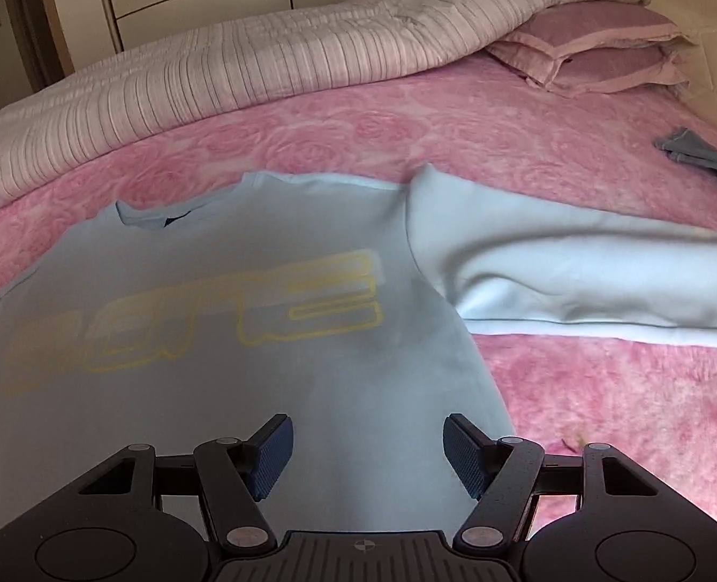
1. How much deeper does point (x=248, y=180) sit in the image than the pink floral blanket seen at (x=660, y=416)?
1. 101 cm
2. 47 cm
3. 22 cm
3. 22 cm
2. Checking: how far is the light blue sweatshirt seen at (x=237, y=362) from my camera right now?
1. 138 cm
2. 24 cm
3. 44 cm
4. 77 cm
2. 24 cm
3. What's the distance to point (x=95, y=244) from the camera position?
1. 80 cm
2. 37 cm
2. 37 cm
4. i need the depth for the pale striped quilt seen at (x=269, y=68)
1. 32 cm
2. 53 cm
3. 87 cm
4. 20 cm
2. 53 cm
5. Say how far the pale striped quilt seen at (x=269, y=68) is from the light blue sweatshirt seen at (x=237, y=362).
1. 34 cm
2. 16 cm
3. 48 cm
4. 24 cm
3. 48 cm
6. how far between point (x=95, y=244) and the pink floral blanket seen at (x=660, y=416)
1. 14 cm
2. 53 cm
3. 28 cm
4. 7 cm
2. 53 cm
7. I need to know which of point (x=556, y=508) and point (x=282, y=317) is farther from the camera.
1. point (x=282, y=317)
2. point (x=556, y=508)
1. point (x=282, y=317)
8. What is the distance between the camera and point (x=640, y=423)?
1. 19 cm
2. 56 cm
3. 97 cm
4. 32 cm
1. 19 cm
